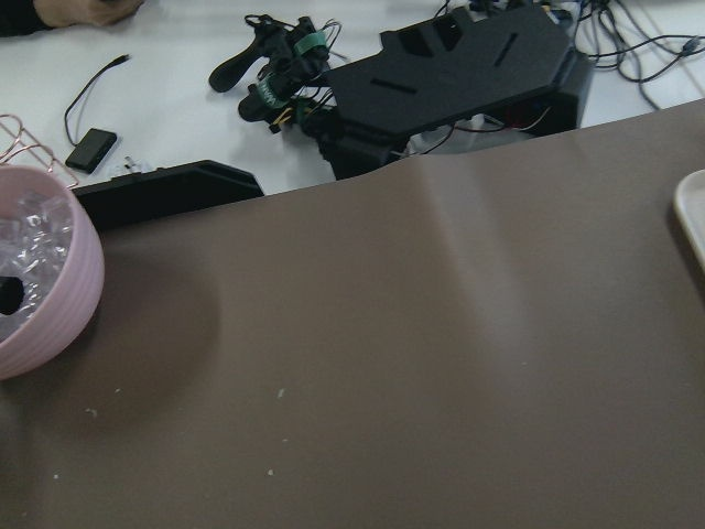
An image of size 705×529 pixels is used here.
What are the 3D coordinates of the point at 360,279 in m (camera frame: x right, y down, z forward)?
(0.007, 0.010, 0.445)

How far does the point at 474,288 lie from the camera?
0.422 metres

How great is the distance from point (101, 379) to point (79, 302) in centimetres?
7.7

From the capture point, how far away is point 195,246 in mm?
495

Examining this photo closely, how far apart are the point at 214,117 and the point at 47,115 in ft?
0.875

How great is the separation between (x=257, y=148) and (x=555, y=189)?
358mm

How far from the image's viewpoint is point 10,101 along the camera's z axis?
0.768 metres

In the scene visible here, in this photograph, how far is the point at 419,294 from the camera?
0.428m

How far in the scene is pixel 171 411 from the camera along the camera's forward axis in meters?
0.419

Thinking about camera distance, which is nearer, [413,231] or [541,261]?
[541,261]

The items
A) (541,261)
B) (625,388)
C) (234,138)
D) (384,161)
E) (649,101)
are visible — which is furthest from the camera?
(234,138)

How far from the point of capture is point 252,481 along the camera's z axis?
38.1 centimetres

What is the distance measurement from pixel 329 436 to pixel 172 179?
280 millimetres

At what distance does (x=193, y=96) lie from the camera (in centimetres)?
70.1

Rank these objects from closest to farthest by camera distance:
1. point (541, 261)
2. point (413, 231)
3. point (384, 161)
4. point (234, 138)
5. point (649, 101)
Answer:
1. point (541, 261)
2. point (413, 231)
3. point (384, 161)
4. point (649, 101)
5. point (234, 138)

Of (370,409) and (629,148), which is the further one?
(629,148)

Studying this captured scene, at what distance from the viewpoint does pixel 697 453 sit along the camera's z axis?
13.26 inches

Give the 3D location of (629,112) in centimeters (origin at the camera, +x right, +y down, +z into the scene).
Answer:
(30.5, -17.1, 56.4)

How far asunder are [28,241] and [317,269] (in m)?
0.257

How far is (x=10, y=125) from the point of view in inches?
28.79

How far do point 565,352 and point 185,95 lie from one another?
0.588m

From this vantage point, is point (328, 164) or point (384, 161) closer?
point (384, 161)

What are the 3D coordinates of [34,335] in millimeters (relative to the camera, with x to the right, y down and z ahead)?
(-238, 51, 382)
